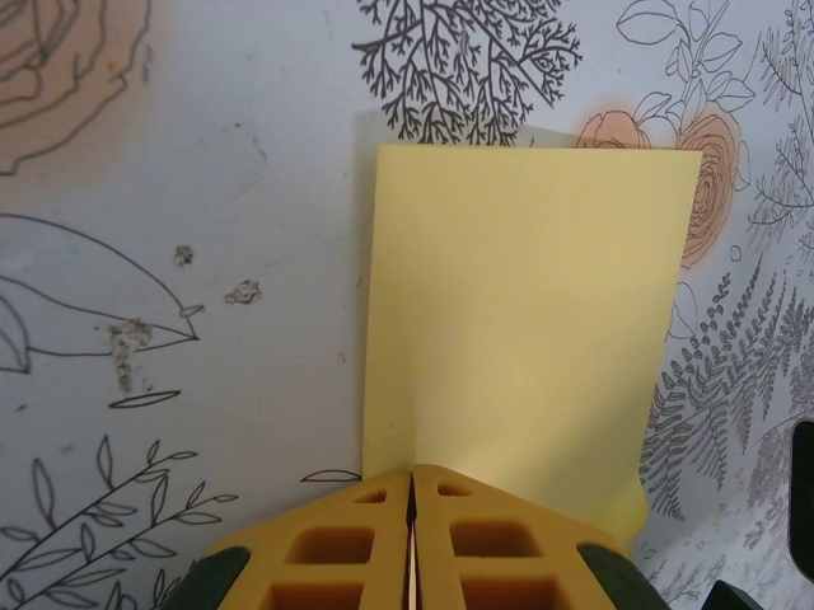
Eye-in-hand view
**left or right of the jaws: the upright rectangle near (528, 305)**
right

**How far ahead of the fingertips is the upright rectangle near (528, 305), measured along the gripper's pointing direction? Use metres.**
0.019

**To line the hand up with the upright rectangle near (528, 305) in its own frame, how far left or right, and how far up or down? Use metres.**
right by 0.023; up by 0.030

